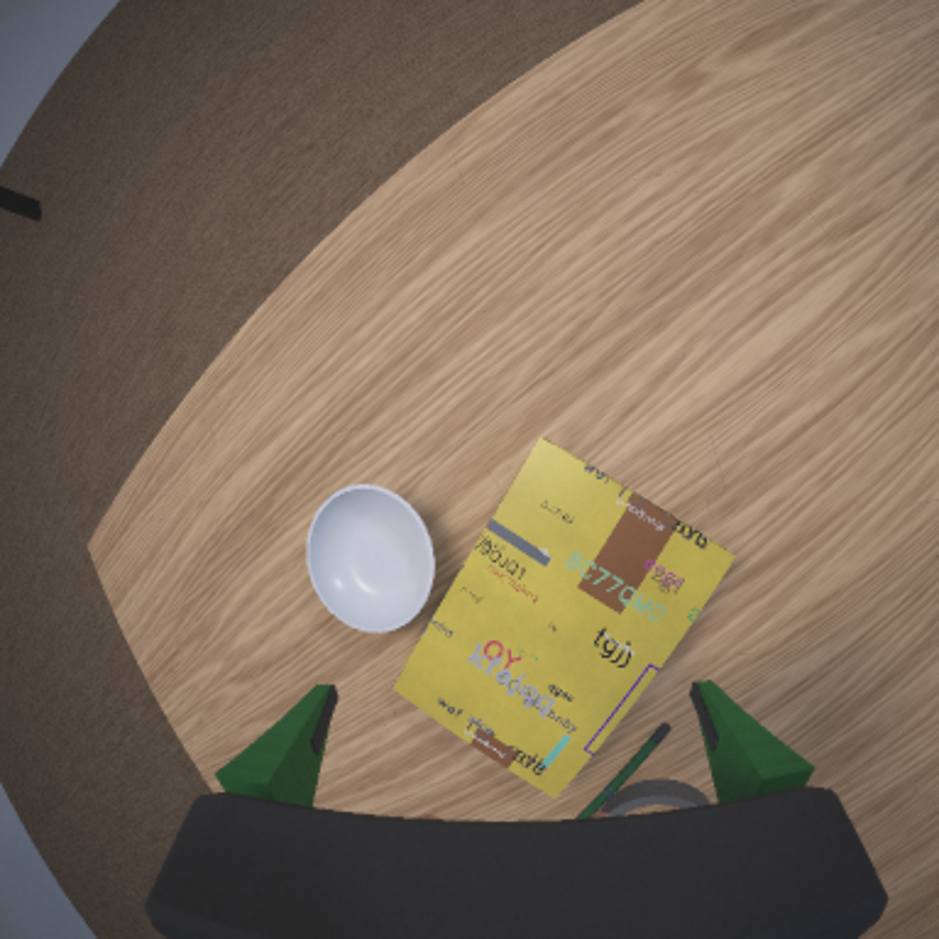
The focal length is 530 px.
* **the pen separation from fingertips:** 10.1 inches
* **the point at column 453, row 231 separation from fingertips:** 13.9 inches
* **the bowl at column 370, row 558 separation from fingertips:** 10.7 inches
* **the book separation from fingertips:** 7.4 inches
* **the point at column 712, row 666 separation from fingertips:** 9.4 inches
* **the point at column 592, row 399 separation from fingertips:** 9.6 inches
